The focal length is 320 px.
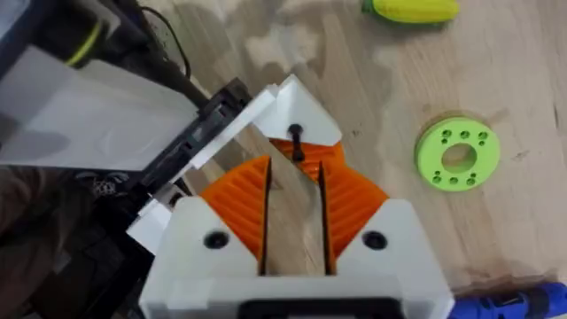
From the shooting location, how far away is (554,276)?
0.440 metres

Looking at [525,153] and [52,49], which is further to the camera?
[525,153]

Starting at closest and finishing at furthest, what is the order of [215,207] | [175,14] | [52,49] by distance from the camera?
[52,49] → [215,207] → [175,14]

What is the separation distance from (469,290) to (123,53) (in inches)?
20.41

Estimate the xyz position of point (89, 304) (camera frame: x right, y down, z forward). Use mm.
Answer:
(-722, 548, 1183)

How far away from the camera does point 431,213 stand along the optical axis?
42.5 centimetres

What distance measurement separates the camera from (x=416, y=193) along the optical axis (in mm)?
417

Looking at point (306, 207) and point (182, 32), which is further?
point (306, 207)

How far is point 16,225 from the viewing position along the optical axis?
39.96 inches

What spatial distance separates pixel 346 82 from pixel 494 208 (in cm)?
25.1

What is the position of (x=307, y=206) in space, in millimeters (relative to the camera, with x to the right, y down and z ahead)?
(28, 70, 444)

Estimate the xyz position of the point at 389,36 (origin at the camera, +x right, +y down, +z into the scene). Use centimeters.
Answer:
(11.0, -12.8, 35.0)

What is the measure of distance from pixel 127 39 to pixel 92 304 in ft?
4.262

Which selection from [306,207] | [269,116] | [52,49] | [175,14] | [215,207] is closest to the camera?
[52,49]

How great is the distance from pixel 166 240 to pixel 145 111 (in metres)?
0.083

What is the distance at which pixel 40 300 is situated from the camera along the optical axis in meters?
1.429

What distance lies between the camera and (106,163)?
0.594 feet

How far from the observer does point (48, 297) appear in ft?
4.723

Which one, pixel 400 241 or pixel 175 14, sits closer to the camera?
pixel 400 241

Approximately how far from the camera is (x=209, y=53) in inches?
14.93

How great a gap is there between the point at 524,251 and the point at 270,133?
413 millimetres

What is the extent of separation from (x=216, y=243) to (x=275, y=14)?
0.302m

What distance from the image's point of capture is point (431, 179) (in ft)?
1.259
